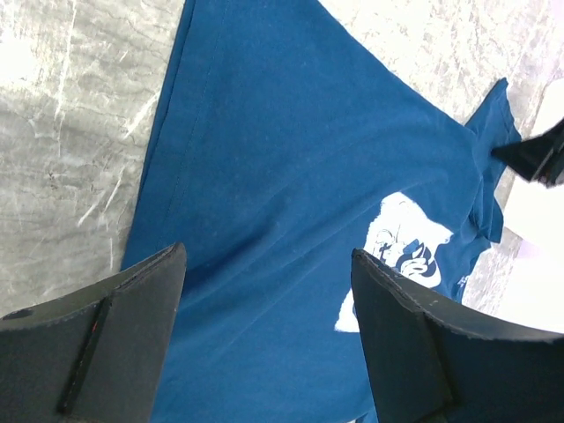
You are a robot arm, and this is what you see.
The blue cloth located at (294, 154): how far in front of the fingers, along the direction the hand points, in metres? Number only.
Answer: 0.129
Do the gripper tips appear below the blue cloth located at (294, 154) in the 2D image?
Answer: yes
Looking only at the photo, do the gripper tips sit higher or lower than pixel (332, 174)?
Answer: lower
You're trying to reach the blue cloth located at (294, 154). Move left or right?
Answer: right
